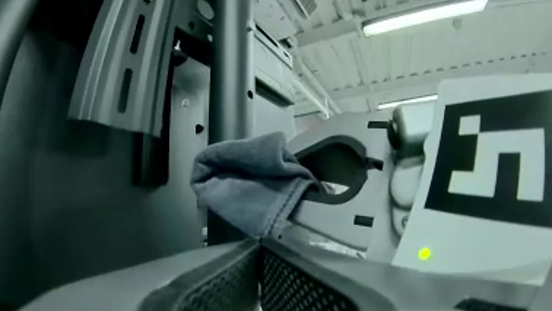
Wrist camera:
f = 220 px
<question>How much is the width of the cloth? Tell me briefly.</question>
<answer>Around 70 mm across.</answer>
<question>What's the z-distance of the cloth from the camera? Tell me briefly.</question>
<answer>Depth: 152 mm.</answer>
